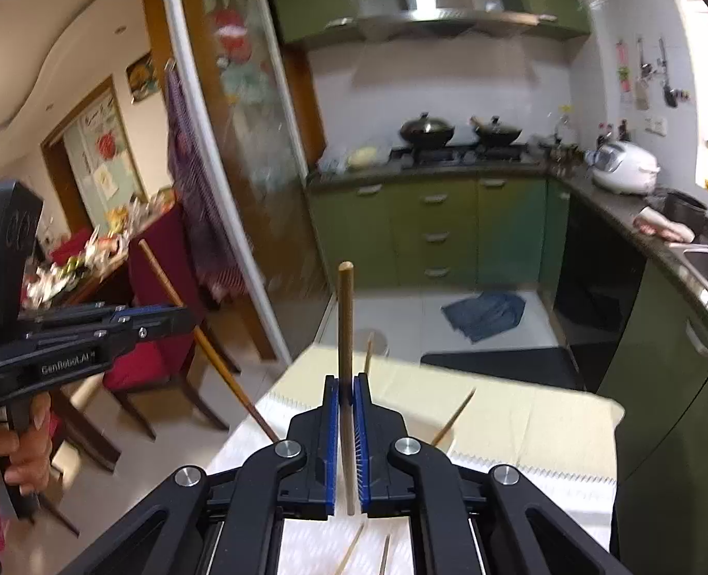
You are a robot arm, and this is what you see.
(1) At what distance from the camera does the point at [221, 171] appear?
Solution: 918 millimeters
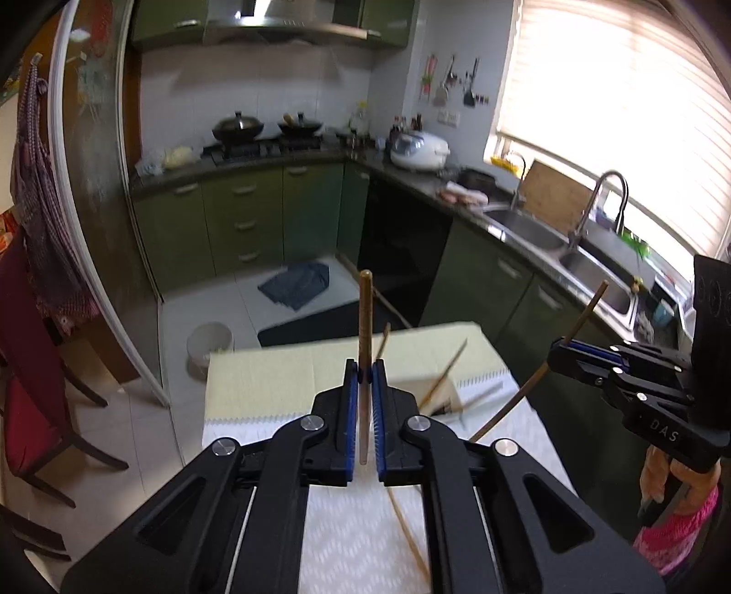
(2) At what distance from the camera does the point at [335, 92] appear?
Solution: 1721 millimeters
